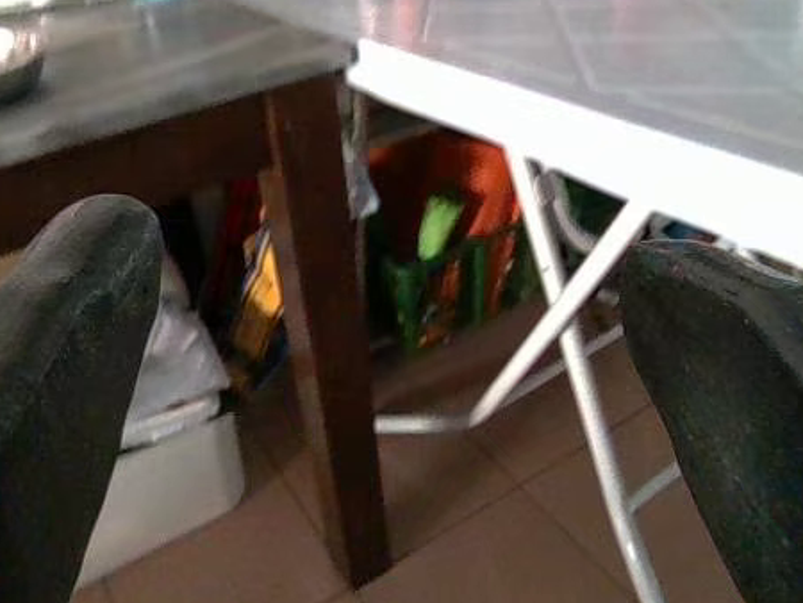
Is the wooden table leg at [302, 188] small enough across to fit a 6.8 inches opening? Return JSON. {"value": true}
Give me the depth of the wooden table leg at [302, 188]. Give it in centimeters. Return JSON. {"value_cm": 63.9}
